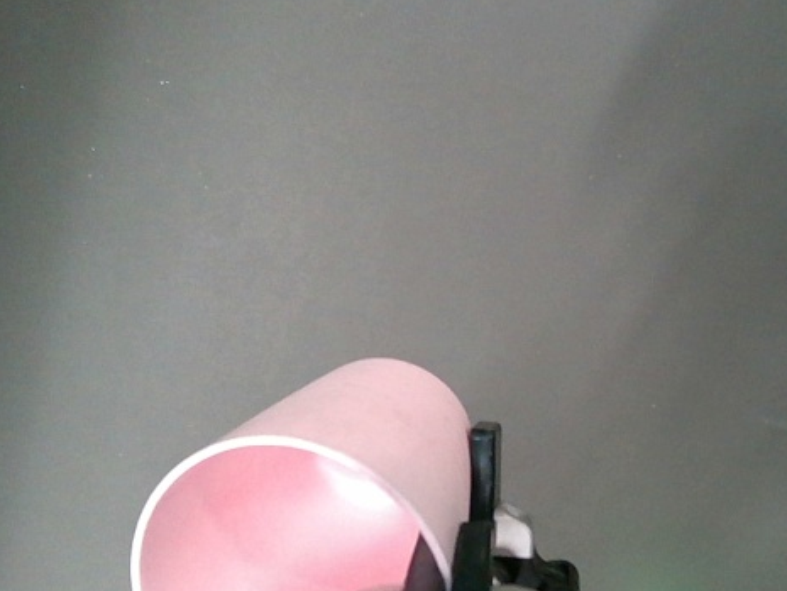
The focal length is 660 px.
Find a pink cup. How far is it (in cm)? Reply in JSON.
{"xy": [302, 513], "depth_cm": 22.4}
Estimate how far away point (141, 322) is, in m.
0.57
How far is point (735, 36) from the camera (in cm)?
47.2
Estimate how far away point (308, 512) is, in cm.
22.6
